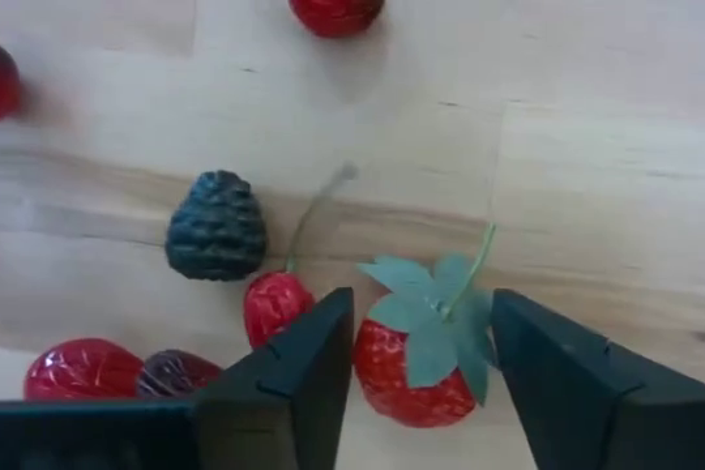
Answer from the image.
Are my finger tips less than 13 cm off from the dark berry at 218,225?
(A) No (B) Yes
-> (B)
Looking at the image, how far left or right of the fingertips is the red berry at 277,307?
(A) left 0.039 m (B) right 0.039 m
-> (A)
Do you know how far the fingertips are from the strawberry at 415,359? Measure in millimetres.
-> 14 mm
